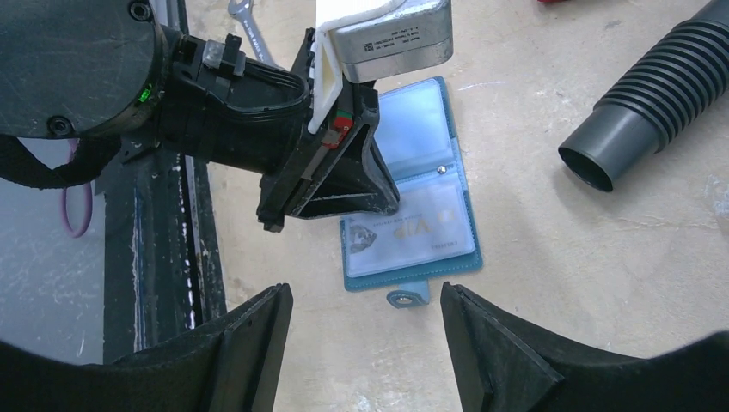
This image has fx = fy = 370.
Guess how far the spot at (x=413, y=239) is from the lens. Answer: 27.5 centimeters.
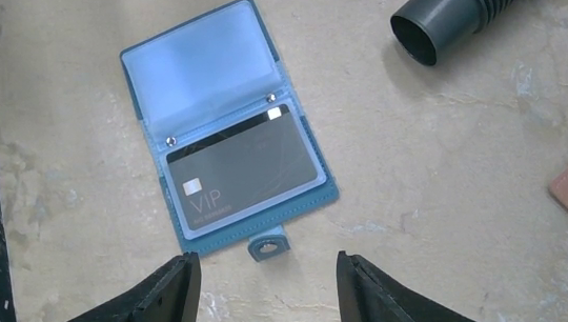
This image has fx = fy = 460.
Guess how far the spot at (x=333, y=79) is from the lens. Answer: 30.4 centimeters.
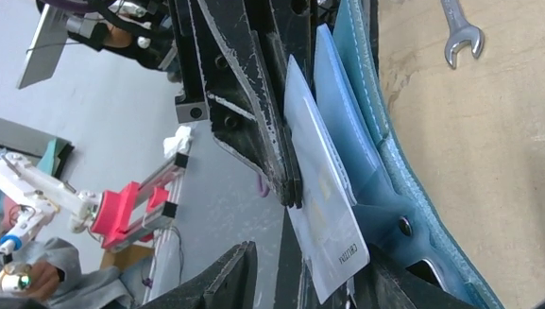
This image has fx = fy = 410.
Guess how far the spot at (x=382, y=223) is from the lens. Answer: 11.9 centimeters.
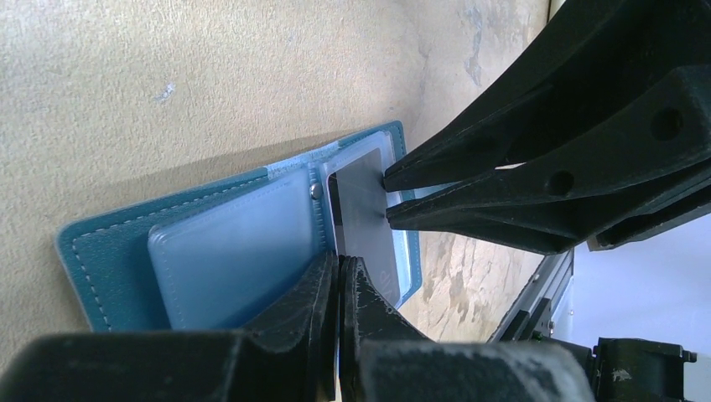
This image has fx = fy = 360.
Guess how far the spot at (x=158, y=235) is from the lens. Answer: 10.0 centimeters.
